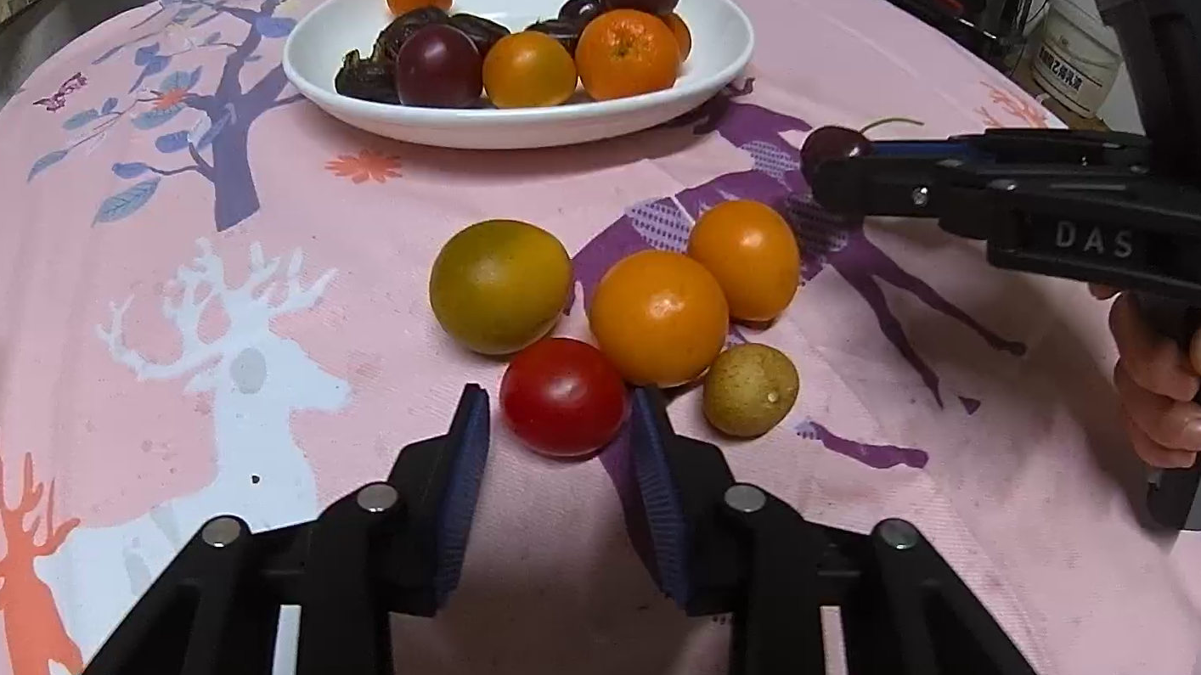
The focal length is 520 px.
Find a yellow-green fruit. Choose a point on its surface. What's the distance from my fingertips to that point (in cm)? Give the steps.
Where the fingertips would meet: at (557, 408), depth ≈ 13.1 cm
Yellow-green fruit: at (502, 274), depth ≈ 13.6 cm
Ahead = object depth - fingertip depth = 13.6 - 13.1 = 0.5 cm
Right of the fingertips ≈ -1.4 cm
Down from the fingertips ≈ -3.4 cm
Distance = √(ahead² + right² + down²) = √(0.5² + (-1.4)² + (-3.4)²) = 3.7 cm
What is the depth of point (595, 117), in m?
0.18
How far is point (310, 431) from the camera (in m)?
0.13
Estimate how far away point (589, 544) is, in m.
0.12
